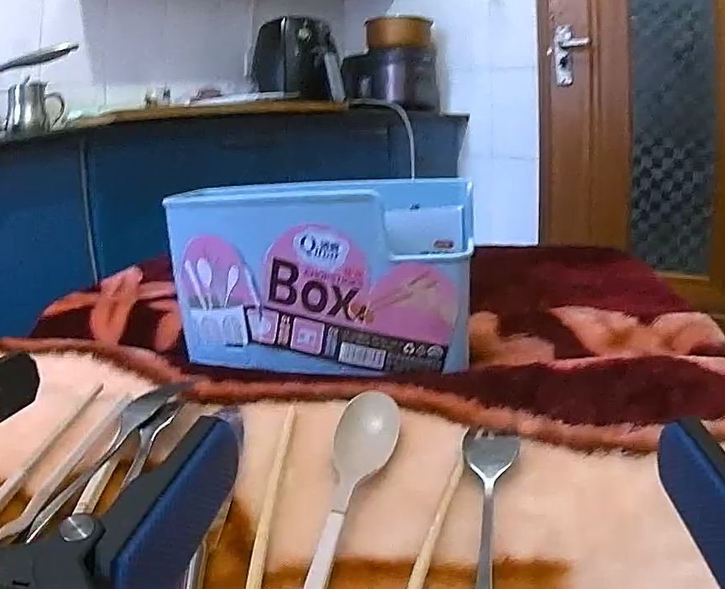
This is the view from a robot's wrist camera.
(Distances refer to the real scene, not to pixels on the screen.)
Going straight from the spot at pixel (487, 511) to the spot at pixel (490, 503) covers 4 millimetres.
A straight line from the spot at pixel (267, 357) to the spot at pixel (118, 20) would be 1291 millimetres long.
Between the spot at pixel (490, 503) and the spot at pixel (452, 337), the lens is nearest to the spot at pixel (490, 503).
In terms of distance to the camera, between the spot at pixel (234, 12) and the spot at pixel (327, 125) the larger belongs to the spot at pixel (234, 12).
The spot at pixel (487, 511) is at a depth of 169 millimetres.
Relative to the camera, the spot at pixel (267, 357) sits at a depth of 308 millimetres.
